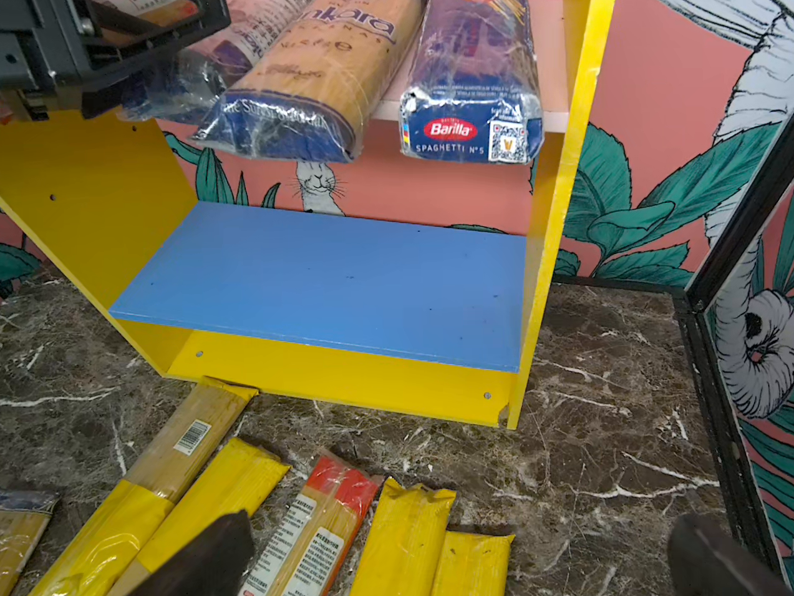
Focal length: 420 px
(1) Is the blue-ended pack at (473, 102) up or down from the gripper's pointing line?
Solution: up
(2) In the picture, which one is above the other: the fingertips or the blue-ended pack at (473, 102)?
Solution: the blue-ended pack at (473, 102)
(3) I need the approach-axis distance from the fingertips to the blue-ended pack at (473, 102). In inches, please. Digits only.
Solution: 6.1
